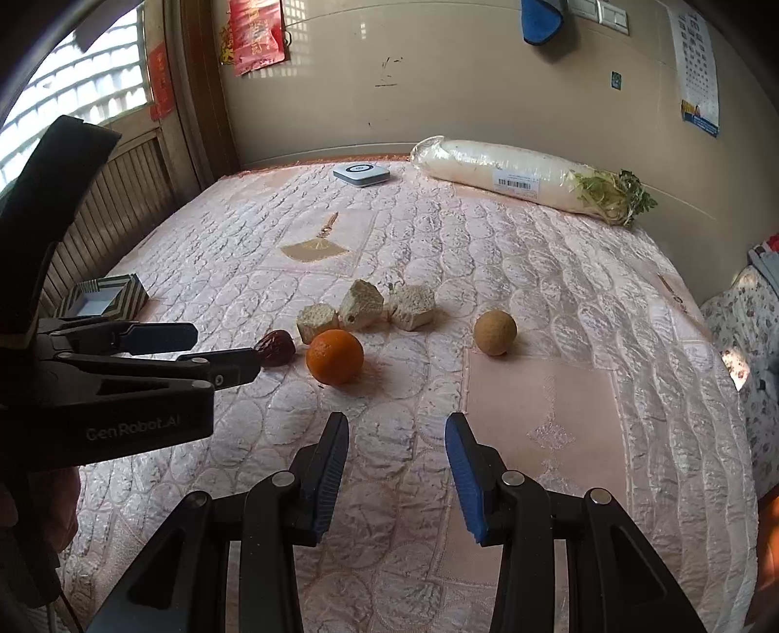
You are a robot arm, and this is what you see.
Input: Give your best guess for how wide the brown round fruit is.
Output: Around 2.6 cm
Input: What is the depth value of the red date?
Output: Around 17.8 cm
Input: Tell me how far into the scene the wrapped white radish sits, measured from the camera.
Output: Around 29.6 cm
